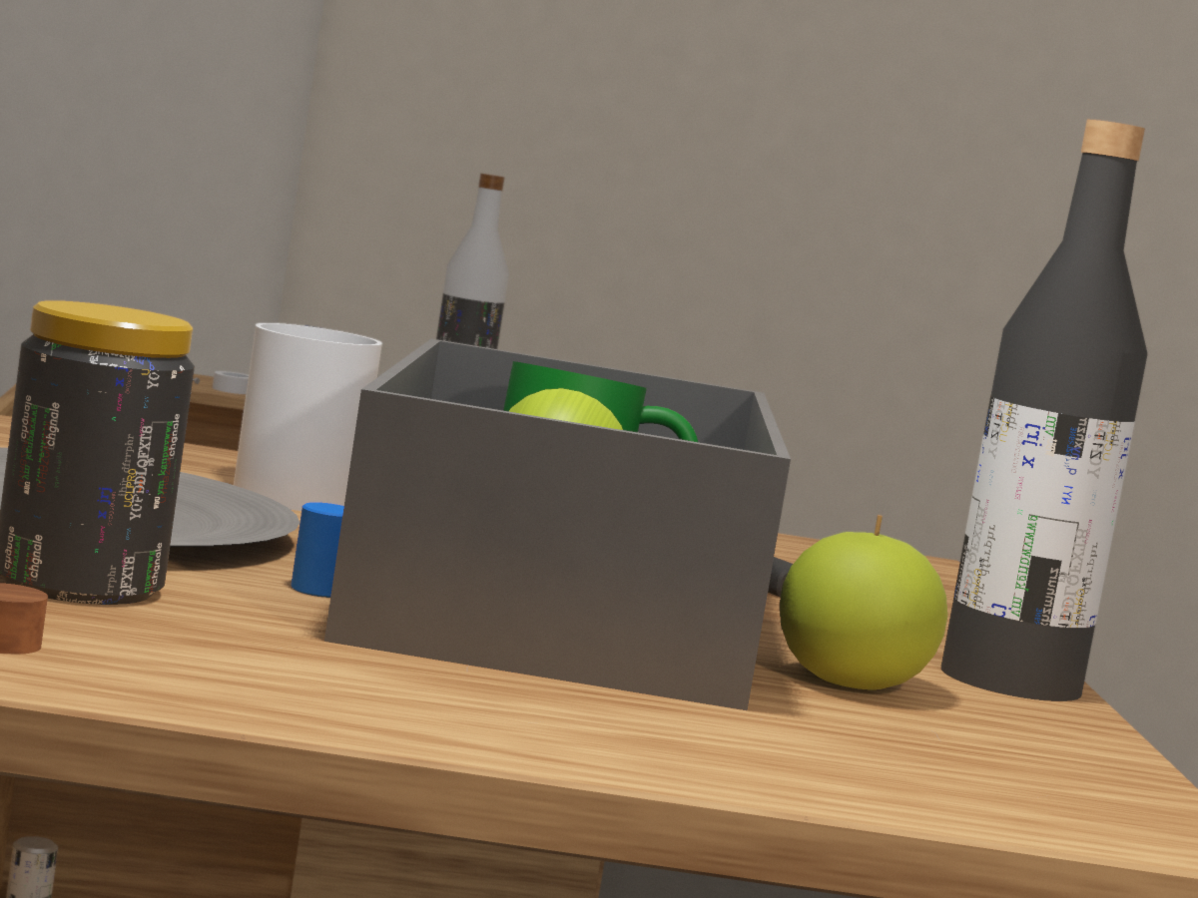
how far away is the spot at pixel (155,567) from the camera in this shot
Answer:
About 105.4 centimeters
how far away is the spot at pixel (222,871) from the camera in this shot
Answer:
About 285.5 centimeters
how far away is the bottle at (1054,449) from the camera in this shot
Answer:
About 114.5 centimeters
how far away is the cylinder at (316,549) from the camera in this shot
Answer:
About 112.9 centimeters
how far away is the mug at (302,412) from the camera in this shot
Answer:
About 135.5 centimeters
